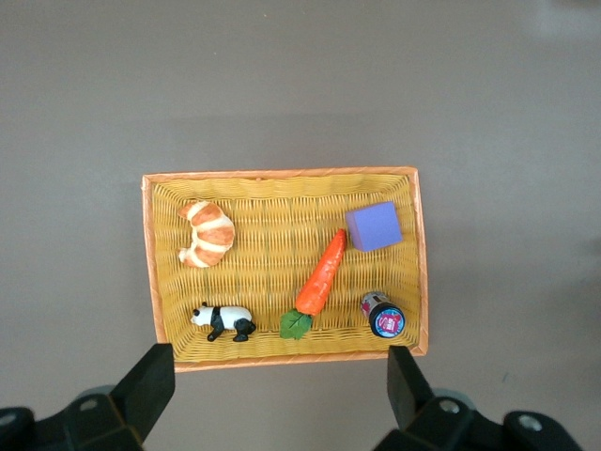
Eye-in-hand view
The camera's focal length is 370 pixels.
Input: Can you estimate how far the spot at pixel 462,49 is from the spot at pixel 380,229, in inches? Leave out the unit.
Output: 13.3
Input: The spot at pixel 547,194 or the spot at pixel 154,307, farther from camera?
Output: spot at pixel 547,194
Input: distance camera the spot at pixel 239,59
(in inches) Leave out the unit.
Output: 22.3
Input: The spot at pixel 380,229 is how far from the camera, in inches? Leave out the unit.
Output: 20.7
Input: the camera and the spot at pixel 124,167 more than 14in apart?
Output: yes
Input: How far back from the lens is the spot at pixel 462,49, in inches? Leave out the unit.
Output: 23.3
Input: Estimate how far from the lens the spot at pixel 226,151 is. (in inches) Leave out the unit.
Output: 22.5
